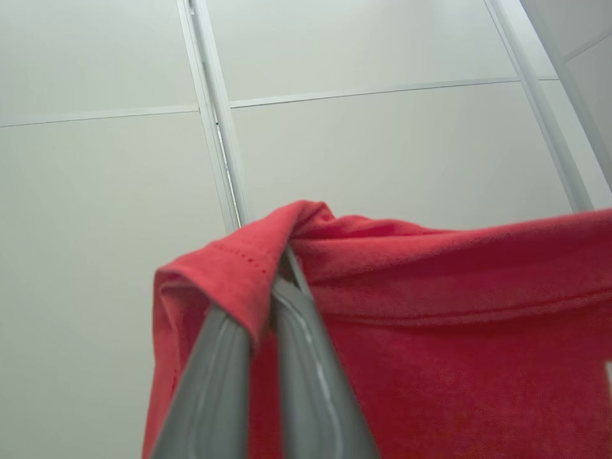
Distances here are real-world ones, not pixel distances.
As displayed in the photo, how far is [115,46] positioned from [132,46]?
0.04 metres

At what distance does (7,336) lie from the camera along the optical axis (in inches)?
19.54

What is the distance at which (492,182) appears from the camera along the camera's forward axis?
0.97 m

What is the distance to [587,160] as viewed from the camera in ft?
3.25

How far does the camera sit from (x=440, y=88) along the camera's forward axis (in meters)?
0.99

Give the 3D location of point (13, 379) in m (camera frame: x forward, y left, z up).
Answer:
(0.483, 0.516, -0.269)

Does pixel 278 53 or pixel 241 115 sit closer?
pixel 241 115

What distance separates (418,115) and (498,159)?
0.29m

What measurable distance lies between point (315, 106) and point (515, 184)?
2.132 feet

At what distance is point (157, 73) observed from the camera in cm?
70.6

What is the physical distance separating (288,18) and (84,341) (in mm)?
948

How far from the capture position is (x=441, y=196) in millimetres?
901

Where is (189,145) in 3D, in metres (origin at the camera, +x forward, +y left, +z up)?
(0.697, 0.272, 0.196)

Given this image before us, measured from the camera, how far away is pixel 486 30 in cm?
104.8

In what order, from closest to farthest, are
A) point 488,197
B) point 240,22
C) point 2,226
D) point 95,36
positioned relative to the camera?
point 2,226 → point 95,36 → point 240,22 → point 488,197

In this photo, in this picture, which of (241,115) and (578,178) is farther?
(578,178)

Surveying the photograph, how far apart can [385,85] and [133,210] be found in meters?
0.76

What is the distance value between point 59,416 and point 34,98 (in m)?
0.65

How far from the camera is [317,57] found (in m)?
0.86

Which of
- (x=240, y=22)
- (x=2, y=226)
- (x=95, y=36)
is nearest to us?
(x=2, y=226)

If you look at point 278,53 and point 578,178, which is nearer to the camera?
point 278,53

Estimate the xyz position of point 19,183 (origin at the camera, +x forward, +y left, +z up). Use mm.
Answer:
(556, 582, 94)

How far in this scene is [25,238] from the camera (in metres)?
0.54
